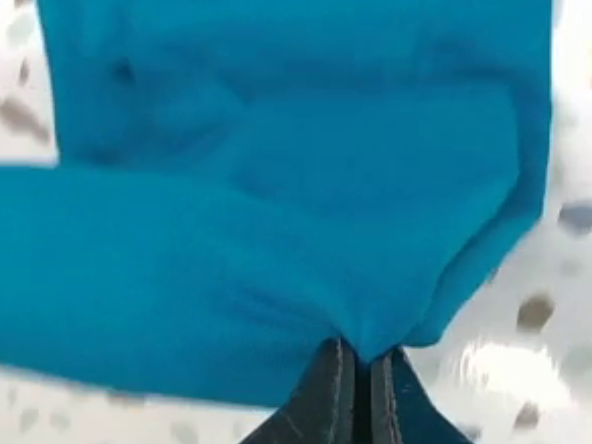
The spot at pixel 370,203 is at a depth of 29.8 cm.
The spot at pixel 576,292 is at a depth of 29.7 cm.
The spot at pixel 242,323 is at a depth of 17.1 cm.
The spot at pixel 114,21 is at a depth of 34.8 cm.
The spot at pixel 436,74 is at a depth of 30.7 cm.
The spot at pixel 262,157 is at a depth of 32.0 cm.
